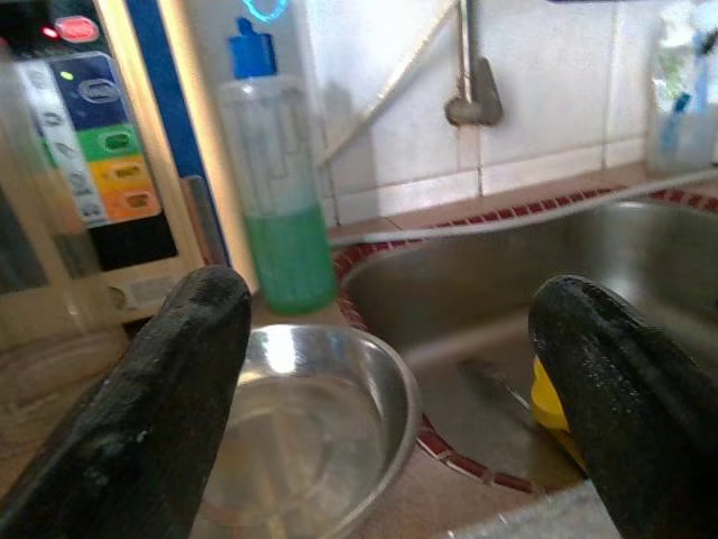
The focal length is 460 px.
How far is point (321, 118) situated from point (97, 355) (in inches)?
12.91

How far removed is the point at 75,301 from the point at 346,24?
1.214 feet

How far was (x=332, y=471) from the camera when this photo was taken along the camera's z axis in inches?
8.57

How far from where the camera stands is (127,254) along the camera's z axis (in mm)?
310

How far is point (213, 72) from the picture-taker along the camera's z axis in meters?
0.292

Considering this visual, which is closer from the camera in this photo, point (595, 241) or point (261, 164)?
point (261, 164)

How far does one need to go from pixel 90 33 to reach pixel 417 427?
284mm

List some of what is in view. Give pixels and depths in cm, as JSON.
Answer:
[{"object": "wall", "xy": [561, 91], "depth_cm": 56.7}, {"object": "metal tap", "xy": [471, 94], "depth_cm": 48.3}]

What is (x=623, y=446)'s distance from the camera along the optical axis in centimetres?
7.0

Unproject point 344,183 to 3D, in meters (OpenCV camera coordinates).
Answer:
(-0.021, -0.106, 0.528)

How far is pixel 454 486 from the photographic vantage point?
0.201 metres

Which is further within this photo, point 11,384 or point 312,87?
point 312,87

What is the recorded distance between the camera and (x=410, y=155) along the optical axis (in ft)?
1.768

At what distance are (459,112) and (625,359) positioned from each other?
0.493 metres

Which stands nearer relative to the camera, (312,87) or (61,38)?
(61,38)

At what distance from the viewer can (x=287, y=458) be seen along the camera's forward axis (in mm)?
227

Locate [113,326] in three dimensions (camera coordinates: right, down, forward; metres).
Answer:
(-0.172, 0.036, 0.309)

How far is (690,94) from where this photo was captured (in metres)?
0.513
